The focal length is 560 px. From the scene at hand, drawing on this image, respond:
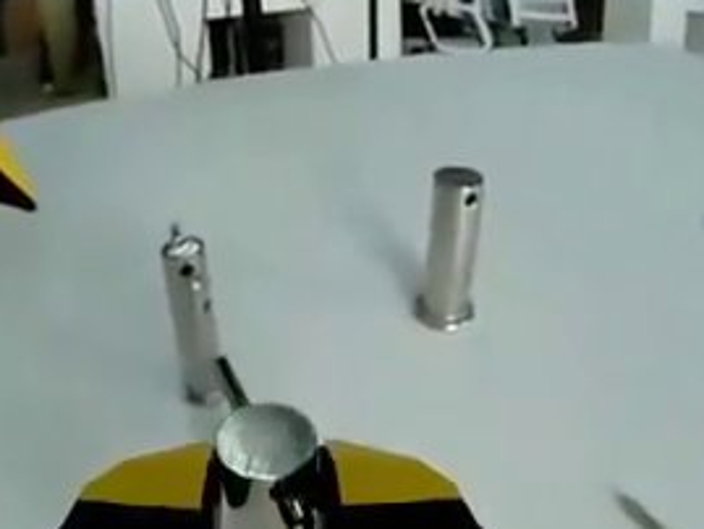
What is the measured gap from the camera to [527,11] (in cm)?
312.2

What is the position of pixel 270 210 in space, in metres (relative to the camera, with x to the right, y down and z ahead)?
(-0.046, -0.031, 0.313)

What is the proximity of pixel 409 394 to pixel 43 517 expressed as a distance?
5.19 inches

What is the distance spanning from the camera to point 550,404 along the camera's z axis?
193mm

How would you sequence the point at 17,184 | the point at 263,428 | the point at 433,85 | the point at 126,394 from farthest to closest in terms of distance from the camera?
the point at 433,85 → the point at 17,184 → the point at 126,394 → the point at 263,428

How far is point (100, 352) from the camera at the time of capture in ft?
0.684

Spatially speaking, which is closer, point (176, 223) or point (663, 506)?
point (663, 506)

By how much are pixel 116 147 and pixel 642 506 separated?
40.8cm

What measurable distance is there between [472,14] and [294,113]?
100.56 inches

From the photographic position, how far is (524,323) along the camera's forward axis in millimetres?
232

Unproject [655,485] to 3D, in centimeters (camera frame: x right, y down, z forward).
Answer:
(10.6, 7.6, 15.8)

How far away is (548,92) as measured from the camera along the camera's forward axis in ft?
1.727

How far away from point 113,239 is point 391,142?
215mm

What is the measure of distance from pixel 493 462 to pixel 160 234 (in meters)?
0.208

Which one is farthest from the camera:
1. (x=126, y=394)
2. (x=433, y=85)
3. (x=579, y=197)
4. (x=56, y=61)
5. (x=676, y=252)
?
(x=56, y=61)

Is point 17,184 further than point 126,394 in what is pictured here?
Yes

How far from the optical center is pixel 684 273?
261 mm

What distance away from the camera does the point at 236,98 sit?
19.62 inches

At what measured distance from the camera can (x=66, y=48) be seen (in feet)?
10.123

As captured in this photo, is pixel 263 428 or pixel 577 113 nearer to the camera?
pixel 263 428

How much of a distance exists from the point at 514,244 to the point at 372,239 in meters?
0.075

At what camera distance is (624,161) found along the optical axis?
1.262 feet

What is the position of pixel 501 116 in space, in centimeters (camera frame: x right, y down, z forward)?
(13.3, -12.3, 45.8)
